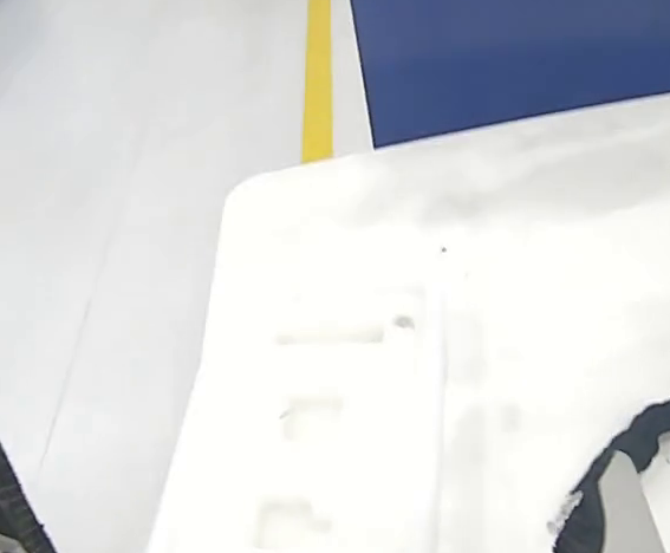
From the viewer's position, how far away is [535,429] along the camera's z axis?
1.381 feet

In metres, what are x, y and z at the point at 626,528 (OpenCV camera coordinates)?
(0.052, 0.043, 0.093)

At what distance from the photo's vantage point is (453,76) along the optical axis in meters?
0.749

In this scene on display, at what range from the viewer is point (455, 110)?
77.5 cm

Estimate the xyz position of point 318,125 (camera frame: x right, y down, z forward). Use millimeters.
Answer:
(-56, -469, 1976)

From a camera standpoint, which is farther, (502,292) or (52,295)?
(52,295)

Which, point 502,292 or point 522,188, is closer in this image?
point 502,292

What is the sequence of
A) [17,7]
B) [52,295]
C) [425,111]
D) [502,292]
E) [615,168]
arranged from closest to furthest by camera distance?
[502,292] < [615,168] < [425,111] < [52,295] < [17,7]

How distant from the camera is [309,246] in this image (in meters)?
0.625

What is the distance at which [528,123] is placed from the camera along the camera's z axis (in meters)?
0.708

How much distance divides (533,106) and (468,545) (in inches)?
22.45

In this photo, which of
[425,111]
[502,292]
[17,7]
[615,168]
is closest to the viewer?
[502,292]

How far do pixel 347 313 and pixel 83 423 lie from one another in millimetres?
1046

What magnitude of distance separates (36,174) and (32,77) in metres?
0.881

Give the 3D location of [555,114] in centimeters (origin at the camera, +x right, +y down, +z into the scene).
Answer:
(25.0, -18.0, 71.0)

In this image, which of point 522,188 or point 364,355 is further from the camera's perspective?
point 522,188

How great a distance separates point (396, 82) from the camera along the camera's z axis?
0.762m

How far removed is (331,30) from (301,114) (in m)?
0.545

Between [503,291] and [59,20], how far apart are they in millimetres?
3399

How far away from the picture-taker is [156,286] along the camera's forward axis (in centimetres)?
158.7

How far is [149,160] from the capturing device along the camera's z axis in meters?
2.046

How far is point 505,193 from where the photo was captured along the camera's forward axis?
627 mm

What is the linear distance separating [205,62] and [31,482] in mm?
1820
